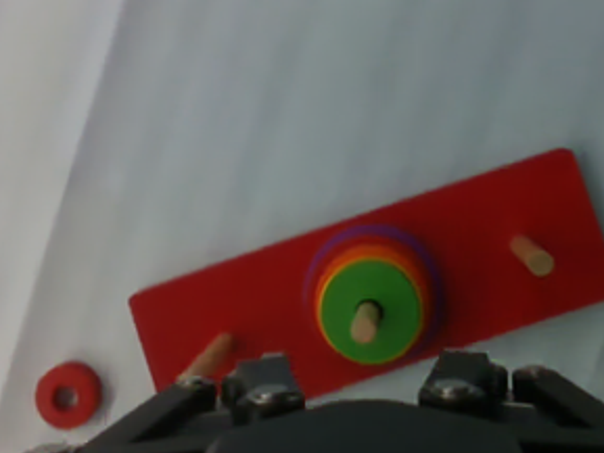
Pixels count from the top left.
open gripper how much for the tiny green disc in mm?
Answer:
About 34 millimeters.
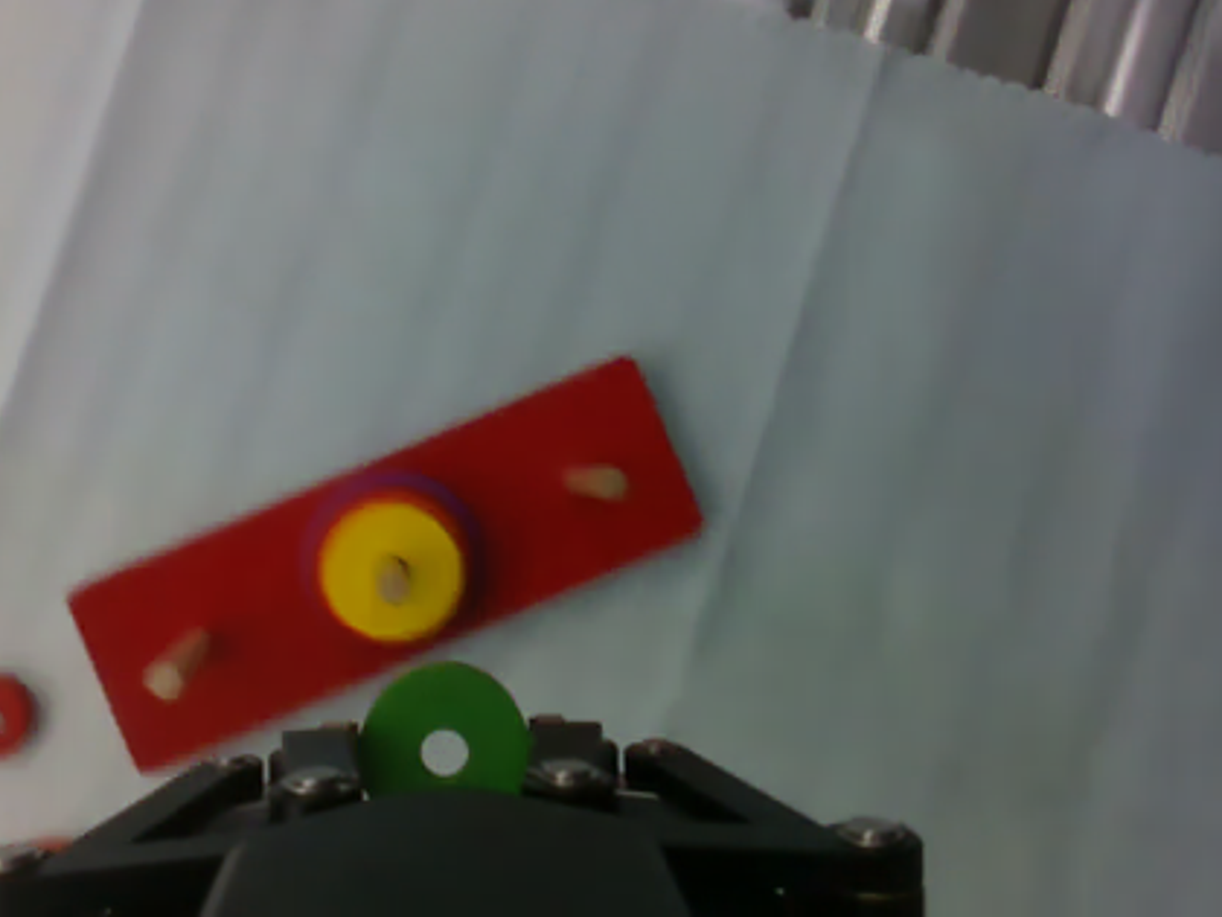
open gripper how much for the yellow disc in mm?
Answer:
About 38 millimeters.
